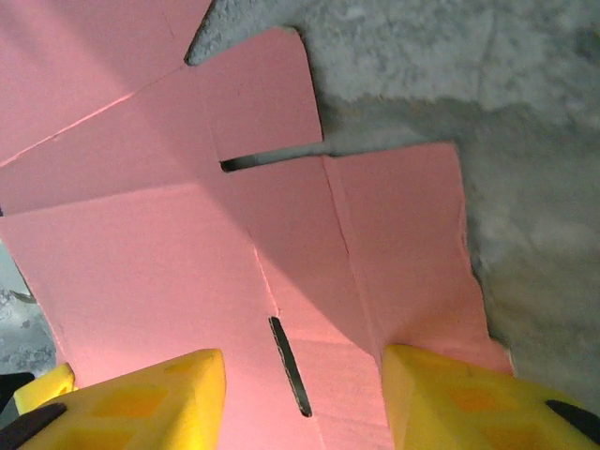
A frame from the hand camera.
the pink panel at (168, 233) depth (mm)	131
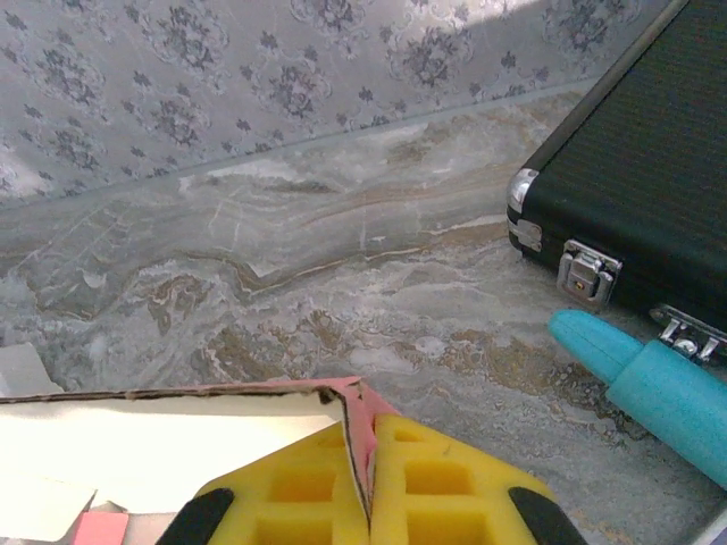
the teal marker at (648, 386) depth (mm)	172
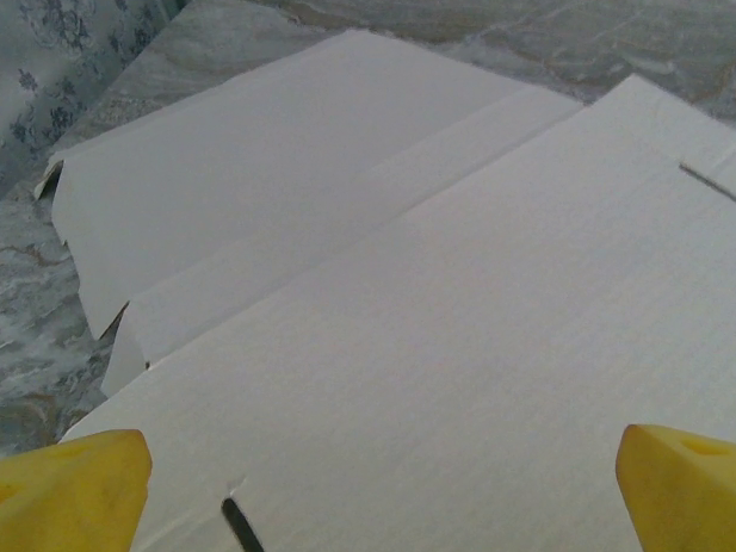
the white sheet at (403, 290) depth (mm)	151
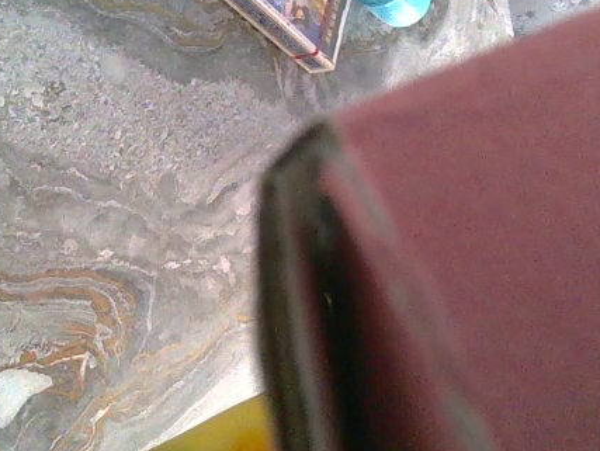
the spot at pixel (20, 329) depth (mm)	207
